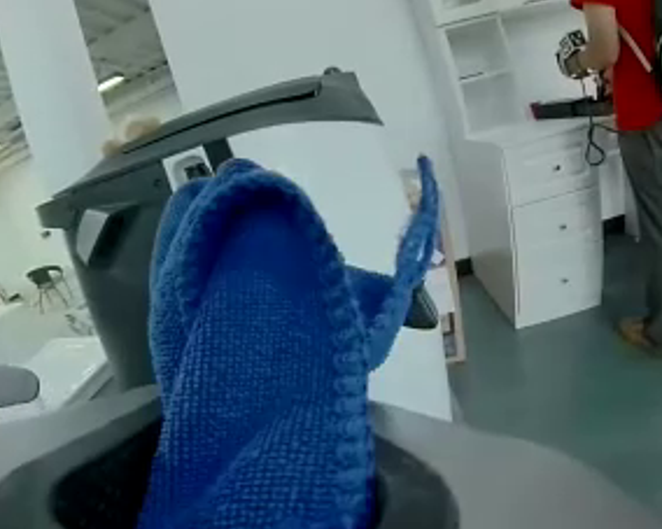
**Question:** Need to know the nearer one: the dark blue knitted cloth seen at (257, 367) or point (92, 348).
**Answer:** the dark blue knitted cloth seen at (257, 367)

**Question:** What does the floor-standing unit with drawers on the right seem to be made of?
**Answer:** White-painted wood

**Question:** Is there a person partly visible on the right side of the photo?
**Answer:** Yes, at the right edge.

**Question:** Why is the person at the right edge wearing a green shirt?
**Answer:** The person's shirt is actually red, not green.

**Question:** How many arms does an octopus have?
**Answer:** An octopus has eight arms.

